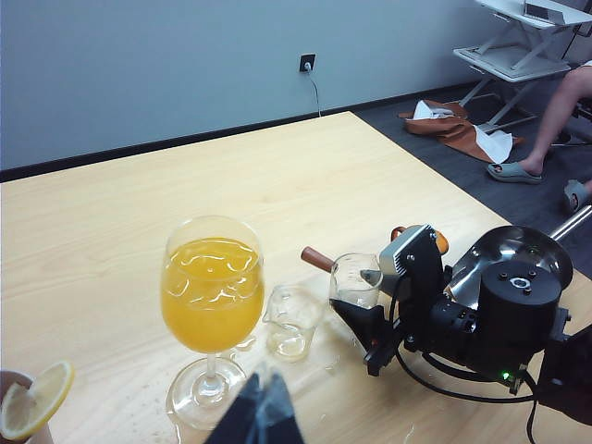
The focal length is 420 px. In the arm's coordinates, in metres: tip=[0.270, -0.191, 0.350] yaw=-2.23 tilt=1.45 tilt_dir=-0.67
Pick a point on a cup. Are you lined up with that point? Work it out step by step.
Cup: at (292, 316)
Where the gripper would land if it went straight down: below the picture
Error right in the picture ≈ 0.019 m
Error up in the picture ≈ 0.282 m
Picture right, in the arm's axes = (cos(yaw), sin(yaw)) = (cos(-2.23), sin(-2.23)) = (-0.612, -0.790)
Picture up, in the arm's axes = (-sin(yaw), cos(yaw)) = (0.790, -0.612)
Move = error right × picture right + error up × picture up = 0.019 × (-0.612, -0.790) + 0.282 × (0.790, -0.612) = (0.211, -0.188) m
Goal = tip + move = (0.270, -0.191) + (0.211, -0.188) = (0.481, -0.379) m
Distance to move = √(0.211² + (-0.188)²) = 0.283 m
Lined up (within 0.02 m)? 0.283 ≥ 0.02, so no
